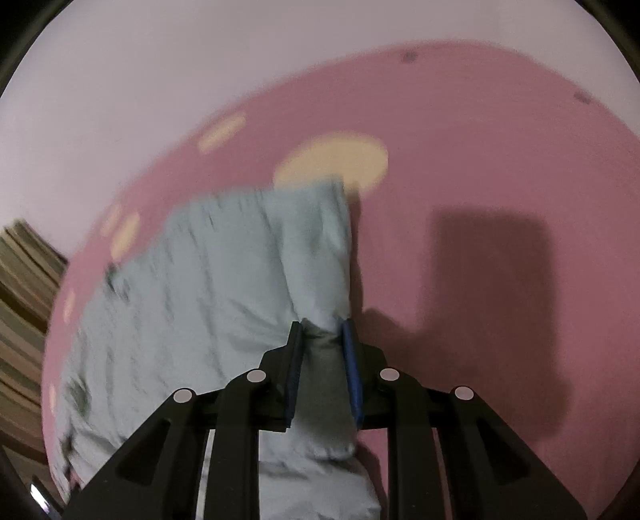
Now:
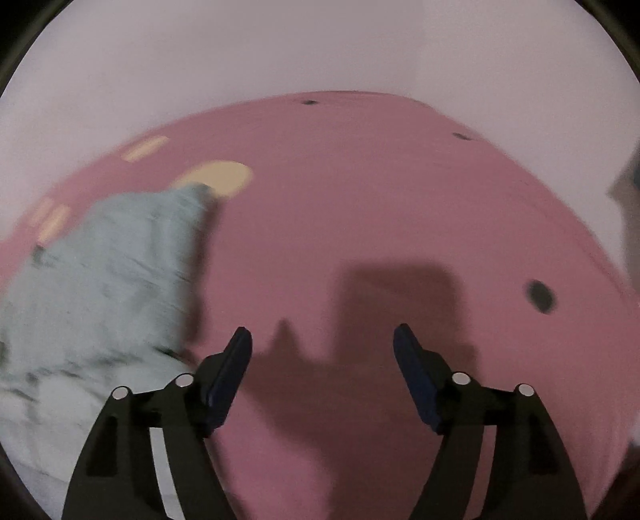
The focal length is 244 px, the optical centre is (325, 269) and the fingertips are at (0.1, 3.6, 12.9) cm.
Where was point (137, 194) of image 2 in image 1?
[224, 194]
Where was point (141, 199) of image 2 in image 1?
[230, 201]
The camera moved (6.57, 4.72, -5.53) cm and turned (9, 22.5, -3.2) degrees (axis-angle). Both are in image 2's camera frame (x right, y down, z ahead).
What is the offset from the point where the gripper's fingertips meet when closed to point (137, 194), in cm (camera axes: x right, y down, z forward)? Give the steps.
Same point in image 1: (224, 194)
Lens distortion: too large to triangulate
Estimated depth ~ 21.5 cm
Right of the camera ~ -22.3 cm
Down from the camera ~ -8.9 cm
Offset = (right, down, depth) - fingertips = (-22.3, -8.9, 21.5) - (0.1, 3.6, 12.9) = (-22.4, -12.5, 8.6) cm
Would the fingertips close on that exact spot? no
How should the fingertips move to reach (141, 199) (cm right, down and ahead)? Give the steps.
Same point in image 1: (230, 201)
Lens distortion: too large to triangulate
Estimated depth ~ 19.9 cm
Right of the camera ~ -19.7 cm
Down from the camera ~ -7.6 cm
Offset = (right, down, depth) - fingertips = (-19.7, -7.6, 19.9) - (0.1, 3.6, 12.9) = (-19.8, -11.2, 7.0) cm
Would the fingertips close on that exact spot? no
